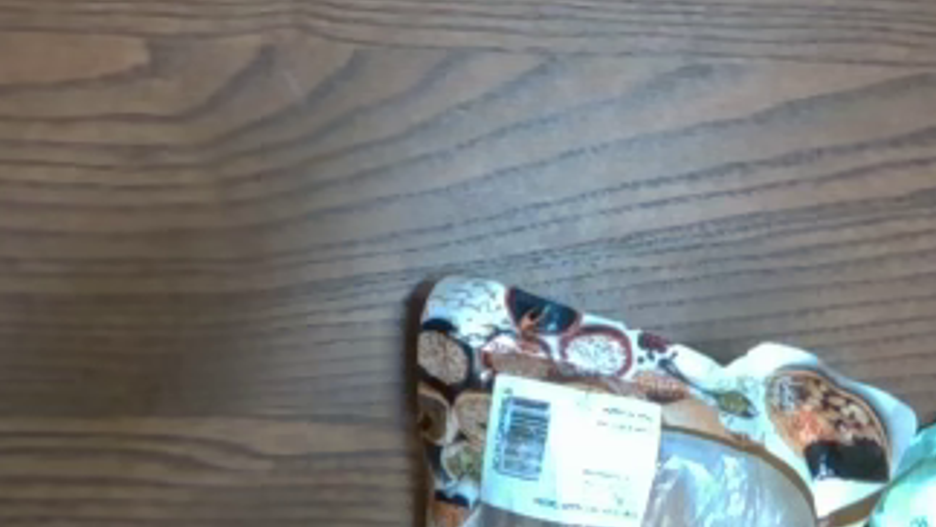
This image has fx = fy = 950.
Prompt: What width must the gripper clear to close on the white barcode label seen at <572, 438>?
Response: Looks like 0.048 metres.

